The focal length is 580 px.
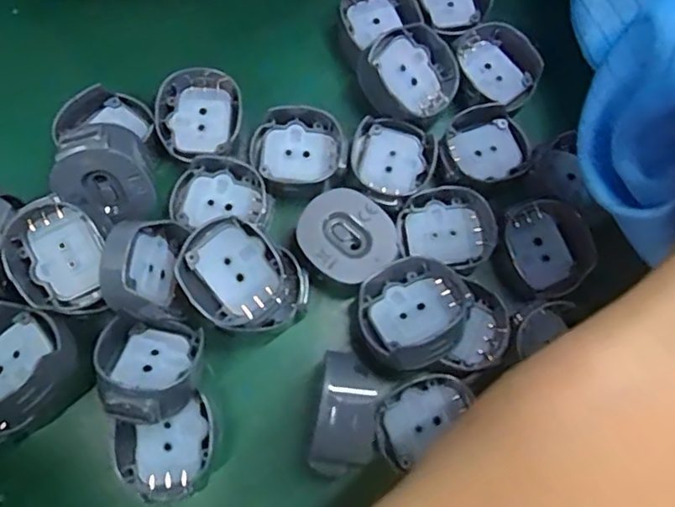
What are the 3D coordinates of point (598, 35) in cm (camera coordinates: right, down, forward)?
(7.3, -6.1, 16.3)

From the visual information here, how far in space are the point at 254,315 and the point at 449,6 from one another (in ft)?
0.39

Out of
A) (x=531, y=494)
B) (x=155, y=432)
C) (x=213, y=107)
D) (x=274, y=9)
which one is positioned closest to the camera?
(x=531, y=494)

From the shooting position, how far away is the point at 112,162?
5.95 inches

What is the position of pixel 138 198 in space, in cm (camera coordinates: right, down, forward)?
(-5.5, -1.5, 16.0)

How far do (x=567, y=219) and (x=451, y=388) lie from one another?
6.0 centimetres

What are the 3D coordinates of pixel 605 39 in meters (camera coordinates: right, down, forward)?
(0.075, -0.060, 0.162)

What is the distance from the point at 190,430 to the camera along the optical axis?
0.15m

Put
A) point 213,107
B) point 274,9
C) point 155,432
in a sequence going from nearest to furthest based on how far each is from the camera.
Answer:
point 155,432 < point 213,107 < point 274,9

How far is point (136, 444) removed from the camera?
0.15 metres

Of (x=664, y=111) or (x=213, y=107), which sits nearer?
(x=664, y=111)

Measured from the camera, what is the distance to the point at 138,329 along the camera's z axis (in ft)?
0.51

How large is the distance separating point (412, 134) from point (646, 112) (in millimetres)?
76

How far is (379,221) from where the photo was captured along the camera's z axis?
0.16m

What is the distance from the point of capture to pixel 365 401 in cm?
13.7

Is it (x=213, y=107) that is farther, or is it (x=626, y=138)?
(x=213, y=107)

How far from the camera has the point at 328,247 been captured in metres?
0.16

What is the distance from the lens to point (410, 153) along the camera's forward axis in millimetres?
176

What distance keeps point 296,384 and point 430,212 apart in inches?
2.49

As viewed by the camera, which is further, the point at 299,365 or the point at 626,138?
the point at 299,365

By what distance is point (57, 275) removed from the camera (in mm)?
151

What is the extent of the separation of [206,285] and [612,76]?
107 mm

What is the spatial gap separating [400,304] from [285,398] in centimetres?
4.4
